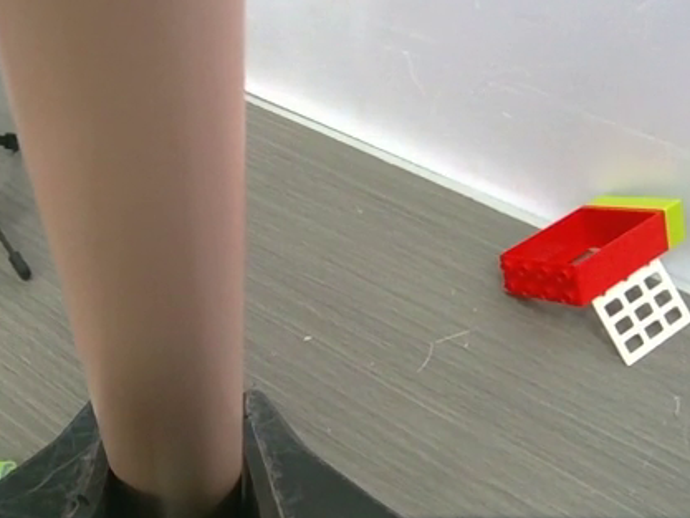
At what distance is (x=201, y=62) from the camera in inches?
2.34

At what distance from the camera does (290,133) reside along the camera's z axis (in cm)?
69.0

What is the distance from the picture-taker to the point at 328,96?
70.3 centimetres

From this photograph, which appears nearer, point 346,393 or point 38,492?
point 38,492

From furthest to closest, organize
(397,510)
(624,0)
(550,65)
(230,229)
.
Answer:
1. (550,65)
2. (624,0)
3. (397,510)
4. (230,229)

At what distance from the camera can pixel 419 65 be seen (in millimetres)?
638

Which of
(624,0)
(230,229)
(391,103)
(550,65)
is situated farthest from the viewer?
(391,103)

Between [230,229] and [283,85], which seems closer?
[230,229]

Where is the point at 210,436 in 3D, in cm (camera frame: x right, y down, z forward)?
(-1.7, 2.3, 8.9)

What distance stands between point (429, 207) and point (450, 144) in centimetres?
6.7

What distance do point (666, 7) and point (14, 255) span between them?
48.5 centimetres

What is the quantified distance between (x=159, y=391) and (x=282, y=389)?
16.25 inches

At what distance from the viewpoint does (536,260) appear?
54.4 centimetres

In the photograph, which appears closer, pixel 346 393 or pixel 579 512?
pixel 579 512

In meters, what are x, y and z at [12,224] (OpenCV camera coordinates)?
(-0.280, -0.031, 0.569)

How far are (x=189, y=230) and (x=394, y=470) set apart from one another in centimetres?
41.1

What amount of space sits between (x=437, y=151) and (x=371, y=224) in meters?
0.108

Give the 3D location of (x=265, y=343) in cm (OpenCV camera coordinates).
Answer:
(-5.8, 6.1, 51.2)

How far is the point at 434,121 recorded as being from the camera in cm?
66.0

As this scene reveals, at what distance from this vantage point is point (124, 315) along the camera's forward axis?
72 millimetres

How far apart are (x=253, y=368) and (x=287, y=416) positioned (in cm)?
4.5

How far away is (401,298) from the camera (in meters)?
0.558

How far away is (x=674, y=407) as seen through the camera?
0.517 m
